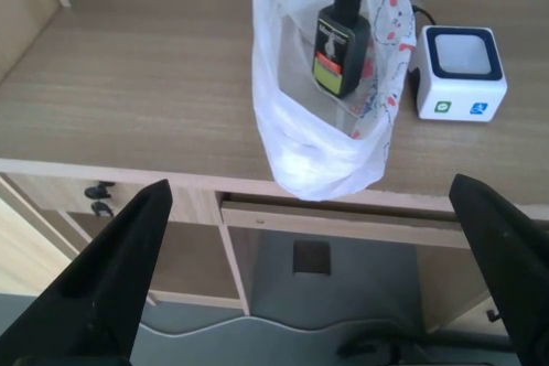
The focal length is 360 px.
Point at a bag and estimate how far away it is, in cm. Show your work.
Pixel: (314, 149)
Edge pixels: (254, 100), (398, 100)
Apparent size = 398 − 254 = 144 px
Physical size ≈ 14.1 cm
Depth = focal length × physical size / apparent size = 360 × 14.1 / 144 = 35.2 cm
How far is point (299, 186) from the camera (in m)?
0.356
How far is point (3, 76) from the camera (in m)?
0.516
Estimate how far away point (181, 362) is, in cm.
97.5
